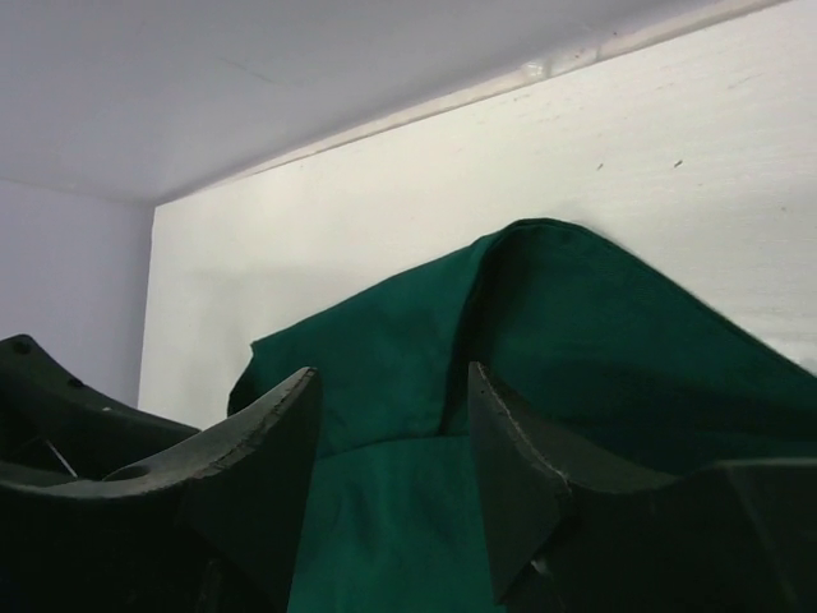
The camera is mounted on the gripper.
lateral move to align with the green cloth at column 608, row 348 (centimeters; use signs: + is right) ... 6
